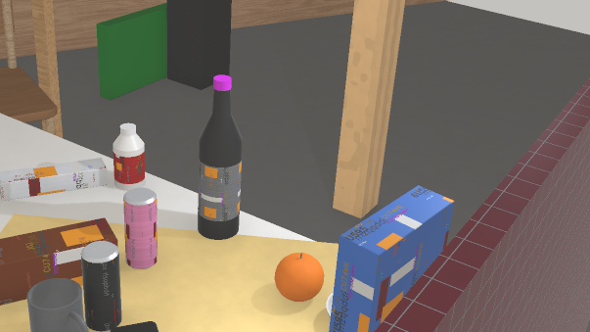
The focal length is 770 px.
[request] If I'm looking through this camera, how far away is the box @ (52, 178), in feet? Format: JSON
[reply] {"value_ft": 5.0}
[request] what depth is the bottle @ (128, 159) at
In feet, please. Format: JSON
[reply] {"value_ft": 5.0}
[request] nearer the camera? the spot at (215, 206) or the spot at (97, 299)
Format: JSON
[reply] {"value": "spot at (97, 299)"}
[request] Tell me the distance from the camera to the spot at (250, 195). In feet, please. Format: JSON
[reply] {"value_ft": 9.8}
